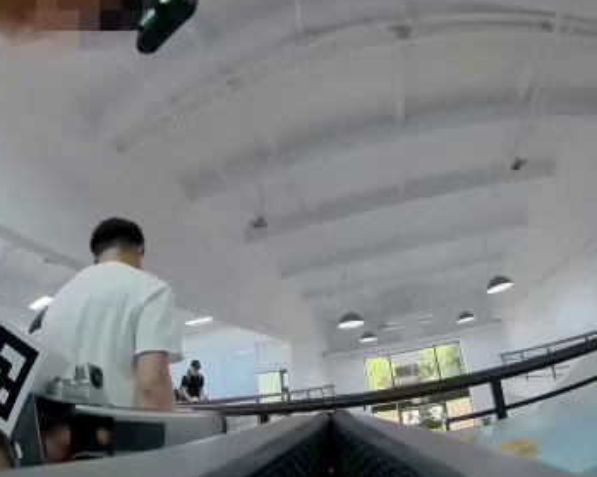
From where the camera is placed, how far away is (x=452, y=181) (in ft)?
12.213

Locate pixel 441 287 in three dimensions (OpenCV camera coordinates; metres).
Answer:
(3.781, 1.214, 6.130)

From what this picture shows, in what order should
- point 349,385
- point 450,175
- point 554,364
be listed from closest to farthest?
point 554,364 < point 450,175 < point 349,385

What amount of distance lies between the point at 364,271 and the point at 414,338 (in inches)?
88.25

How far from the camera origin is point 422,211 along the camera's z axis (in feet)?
14.056

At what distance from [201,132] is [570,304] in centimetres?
630.7

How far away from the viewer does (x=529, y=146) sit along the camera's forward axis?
292.8cm

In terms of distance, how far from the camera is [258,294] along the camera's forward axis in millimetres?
4725

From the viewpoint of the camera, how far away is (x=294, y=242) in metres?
4.831

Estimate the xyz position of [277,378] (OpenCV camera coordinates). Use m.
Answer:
(-0.548, 3.118, 5.319)

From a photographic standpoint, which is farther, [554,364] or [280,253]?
[280,253]

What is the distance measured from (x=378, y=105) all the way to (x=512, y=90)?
5.204ft

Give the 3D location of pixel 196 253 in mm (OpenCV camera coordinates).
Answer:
(-1441, 179, 3611)

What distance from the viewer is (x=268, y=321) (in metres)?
4.817

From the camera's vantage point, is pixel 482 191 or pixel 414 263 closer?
pixel 482 191

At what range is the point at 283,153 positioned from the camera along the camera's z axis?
3196mm

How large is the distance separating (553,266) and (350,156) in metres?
4.321

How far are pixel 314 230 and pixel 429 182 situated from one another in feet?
6.789

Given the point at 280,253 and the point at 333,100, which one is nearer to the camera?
the point at 333,100

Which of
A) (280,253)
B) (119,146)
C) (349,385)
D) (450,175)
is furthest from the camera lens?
(349,385)

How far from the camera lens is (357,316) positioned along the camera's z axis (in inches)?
184.10

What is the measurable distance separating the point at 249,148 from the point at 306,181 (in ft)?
3.115

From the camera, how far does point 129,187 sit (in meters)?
2.780
